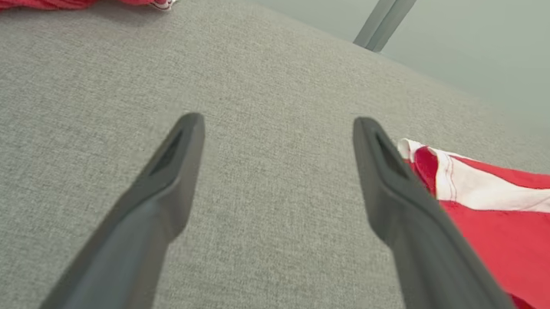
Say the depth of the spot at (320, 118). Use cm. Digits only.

28.4

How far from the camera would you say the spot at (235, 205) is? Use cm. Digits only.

20.4

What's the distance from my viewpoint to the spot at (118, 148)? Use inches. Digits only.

7.8

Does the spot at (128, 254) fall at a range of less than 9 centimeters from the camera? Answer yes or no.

yes

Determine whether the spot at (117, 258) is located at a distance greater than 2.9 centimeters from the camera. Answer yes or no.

yes

